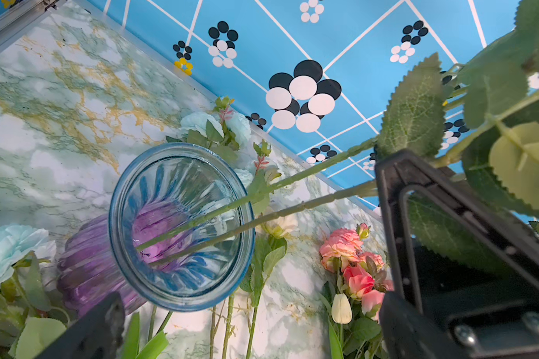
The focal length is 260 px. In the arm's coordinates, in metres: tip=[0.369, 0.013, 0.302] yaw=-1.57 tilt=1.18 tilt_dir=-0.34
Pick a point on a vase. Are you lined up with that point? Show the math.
Vase: at (116, 220)
Spot straight below the gripper: (83, 331)
Gap right in the picture ≈ -0.037 m (as if seen from straight overhead; perspective puts the point's pixel right of the landing spot)
Gap up in the picture ≈ 0.042 m
Picture right, in the arm's axes = (cos(yaw), sin(yaw)) = (cos(-1.57), sin(-1.57)) = (0.001, -1.000)
Picture up, in the arm's axes = (-sin(yaw), cos(yaw)) = (1.000, 0.001)
Move = gap right × picture right + gap up × picture up = -0.037 × (0.001, -1.000) + 0.042 × (1.000, 0.001) = (0.042, 0.037) m
Goal = tip + move = (0.369, 0.013) + (0.042, 0.037) = (0.411, 0.050) m
Length of the move = √(0.042² + 0.037²) = 0.056 m
Lined up (within 0.02 m)? 0.056 ≥ 0.02, so no
